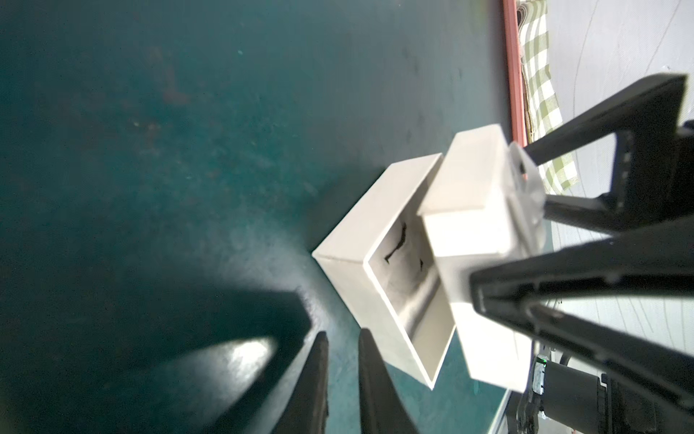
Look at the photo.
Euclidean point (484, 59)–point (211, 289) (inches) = 12.4
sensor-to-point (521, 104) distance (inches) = 12.4
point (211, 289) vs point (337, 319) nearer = point (211, 289)
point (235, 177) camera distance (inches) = 3.2
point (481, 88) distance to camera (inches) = 9.8
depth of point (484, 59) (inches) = 10.2
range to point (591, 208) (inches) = 4.2
